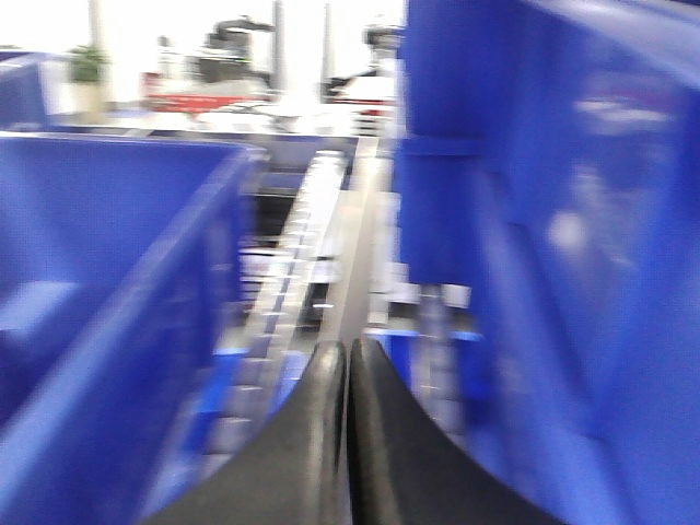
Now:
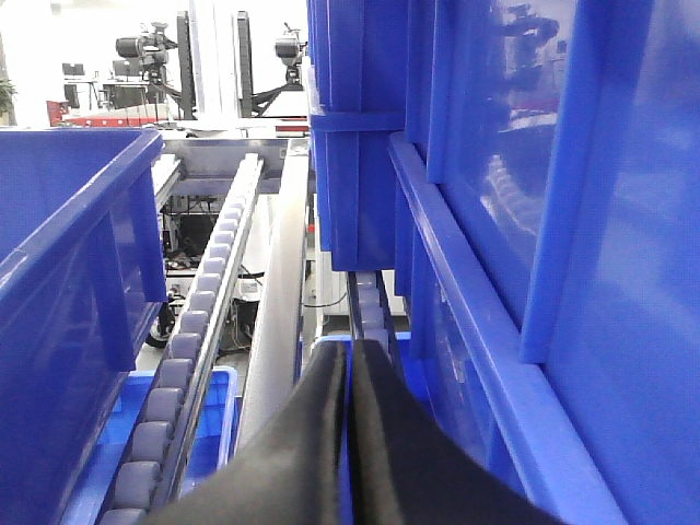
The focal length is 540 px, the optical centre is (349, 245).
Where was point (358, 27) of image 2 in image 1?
[450, 56]
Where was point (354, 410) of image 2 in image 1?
on the gripper
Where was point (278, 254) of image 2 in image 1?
[353, 260]
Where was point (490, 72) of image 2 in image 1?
[578, 140]
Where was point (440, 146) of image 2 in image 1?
[521, 188]
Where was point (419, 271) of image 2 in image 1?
[489, 301]
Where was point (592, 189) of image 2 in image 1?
[662, 294]
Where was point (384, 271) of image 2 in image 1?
[453, 286]
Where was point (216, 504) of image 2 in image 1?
on the gripper
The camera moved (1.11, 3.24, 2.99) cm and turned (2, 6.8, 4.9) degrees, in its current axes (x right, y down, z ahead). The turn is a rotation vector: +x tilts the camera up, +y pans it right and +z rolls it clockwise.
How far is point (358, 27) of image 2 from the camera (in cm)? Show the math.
Match in image 1: (450, 56)
Lens distortion: small
Corrected for the turn = (450, 56) rotated by (-2, -6.8, -4.9) degrees = (369, 74)
Shift in y = 74 - 27 = 47 px
Pixels from centre = 74 - 245 = -171 px
Depth = (focal length · move down - pixels from centre · move ahead) / shift = (540 · 3.24 - (-171) · 2.99) / 47 = (1749.6 - (-511.29)) / 47 = 2260.89 / 47 = 48.1 cm
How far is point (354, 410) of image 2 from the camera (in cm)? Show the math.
Match in image 1: it moves with the camera, so can't triangulate
Depth by eye ≈ 9.5 cm
